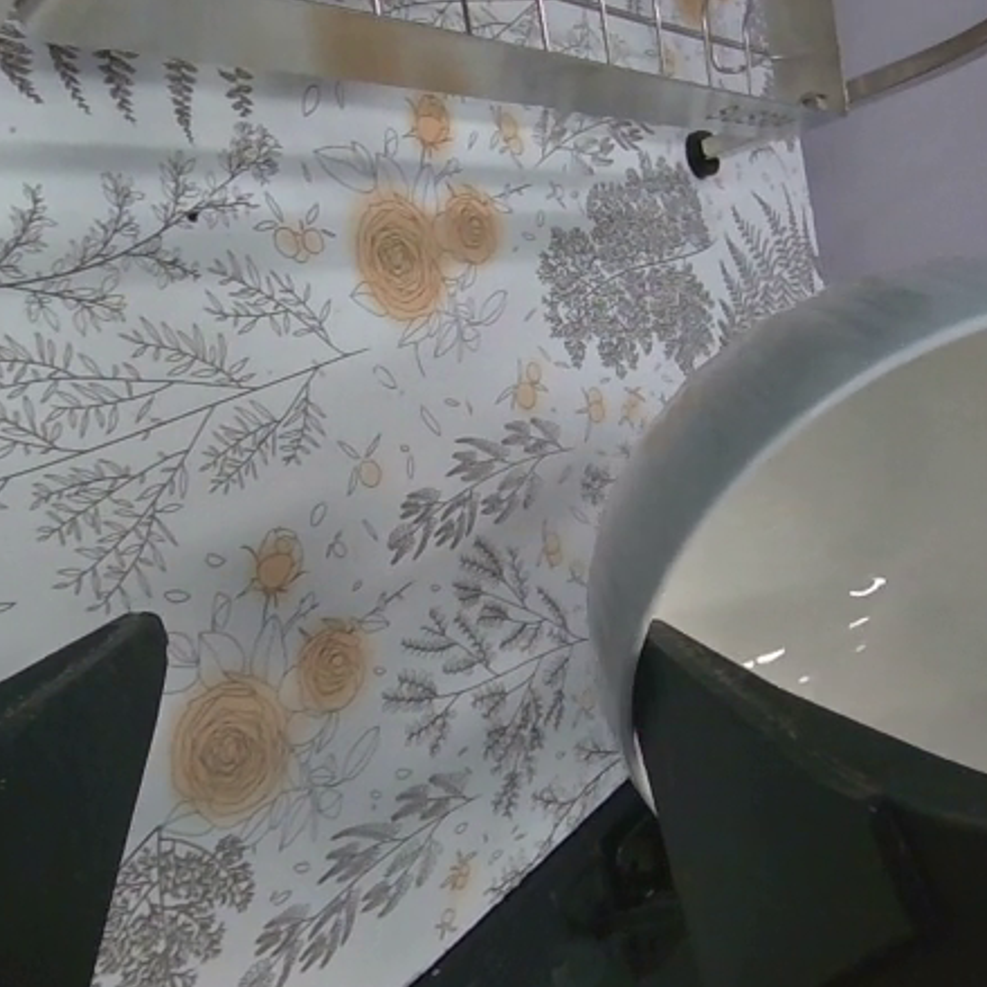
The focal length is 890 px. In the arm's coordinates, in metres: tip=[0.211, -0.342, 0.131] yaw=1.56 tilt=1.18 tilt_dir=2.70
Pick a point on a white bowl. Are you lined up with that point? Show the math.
White bowl: at (880, 504)
Spot straight below the gripper: (94, 638)
Gap right in the picture ≈ 0.070 m
Gap up in the picture ≈ 0.025 m
Picture right, in the arm's axes = (cos(yaw), sin(yaw)) = (cos(1.56), sin(1.56)) = (0.011, 1.000)
Picture up, in the arm's axes = (-sin(yaw), cos(yaw)) = (-1.000, 0.011)
Move = gap right * picture right + gap up * picture up = 0.070 * (0.011, 1.000) + 0.025 * (-1.000, 0.011) = (-0.024, 0.070) m
Target = tip + move = (0.211, -0.342) + (-0.024, 0.070) = (0.187, -0.272) m
Distance to move = sqrt((-0.024)^2 + 0.070^2) = 0.074 m
Lined up (within 0.02 m)? 0.074 >= 0.02, so no
